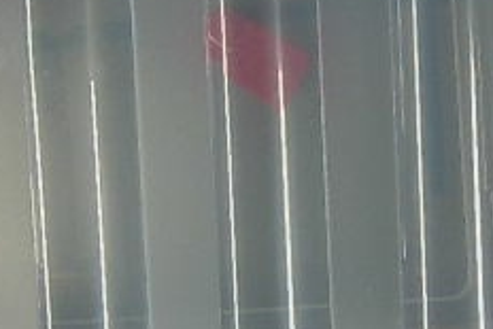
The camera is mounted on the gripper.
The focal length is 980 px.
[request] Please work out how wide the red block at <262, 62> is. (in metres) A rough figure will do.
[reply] Approximately 0.02 metres.
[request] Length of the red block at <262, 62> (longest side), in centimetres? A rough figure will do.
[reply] It's 3 centimetres long.
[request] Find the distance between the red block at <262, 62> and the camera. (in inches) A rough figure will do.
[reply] 12 inches, roughly.
